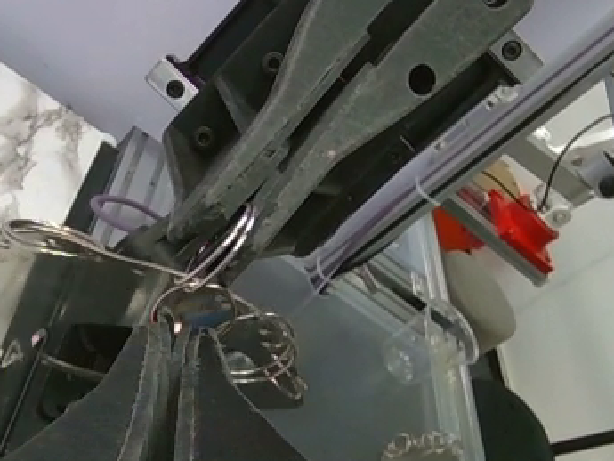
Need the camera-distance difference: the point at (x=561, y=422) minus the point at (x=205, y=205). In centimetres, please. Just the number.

260.6

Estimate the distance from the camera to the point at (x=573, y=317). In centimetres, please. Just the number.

300.5

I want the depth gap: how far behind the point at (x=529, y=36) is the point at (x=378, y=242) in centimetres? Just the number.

13.0

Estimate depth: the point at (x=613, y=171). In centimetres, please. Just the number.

86.2

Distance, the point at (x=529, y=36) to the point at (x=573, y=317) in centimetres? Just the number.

249.1

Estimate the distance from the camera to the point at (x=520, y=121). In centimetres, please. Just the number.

76.0

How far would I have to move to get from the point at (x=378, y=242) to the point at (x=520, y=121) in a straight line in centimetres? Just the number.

21.2

